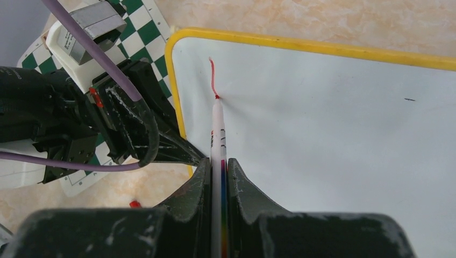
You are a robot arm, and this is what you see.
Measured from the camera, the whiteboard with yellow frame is 18.0cm away.
